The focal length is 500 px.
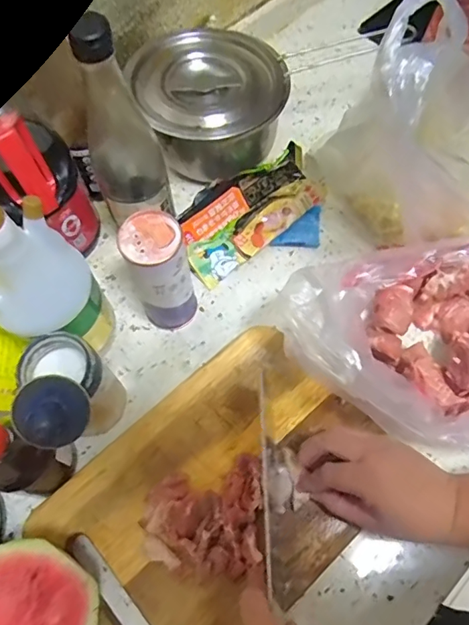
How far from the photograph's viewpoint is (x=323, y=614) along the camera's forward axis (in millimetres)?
412

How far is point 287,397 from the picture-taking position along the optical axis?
0.470 metres

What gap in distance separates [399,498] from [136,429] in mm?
235

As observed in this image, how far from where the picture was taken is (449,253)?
486 millimetres

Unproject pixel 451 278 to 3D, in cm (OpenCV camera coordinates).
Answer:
(22.0, -3.5, 50.2)

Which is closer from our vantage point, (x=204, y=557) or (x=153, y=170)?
(x=204, y=557)

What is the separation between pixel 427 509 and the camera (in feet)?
1.203

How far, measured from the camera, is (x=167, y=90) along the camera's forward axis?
529mm

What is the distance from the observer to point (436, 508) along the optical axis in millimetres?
366

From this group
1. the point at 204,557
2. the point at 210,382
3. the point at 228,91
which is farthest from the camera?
the point at 228,91

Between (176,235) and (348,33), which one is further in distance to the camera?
(348,33)

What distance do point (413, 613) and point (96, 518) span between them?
0.279 meters

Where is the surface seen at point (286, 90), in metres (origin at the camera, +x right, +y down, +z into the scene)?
(0.056, -0.239, 0.534)

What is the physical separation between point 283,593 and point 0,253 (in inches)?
13.43

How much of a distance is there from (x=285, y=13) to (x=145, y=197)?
417 mm

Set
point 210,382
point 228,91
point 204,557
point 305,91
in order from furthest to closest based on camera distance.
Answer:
point 305,91 → point 228,91 → point 210,382 → point 204,557

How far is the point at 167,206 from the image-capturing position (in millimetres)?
521

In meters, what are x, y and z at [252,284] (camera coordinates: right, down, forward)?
(0.020, -0.032, 0.548)

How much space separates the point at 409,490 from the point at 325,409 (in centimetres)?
11.4

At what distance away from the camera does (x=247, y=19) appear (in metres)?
0.669

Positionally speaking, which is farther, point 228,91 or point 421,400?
point 228,91

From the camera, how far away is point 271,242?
1.853ft

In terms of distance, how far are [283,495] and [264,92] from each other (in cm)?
41.0
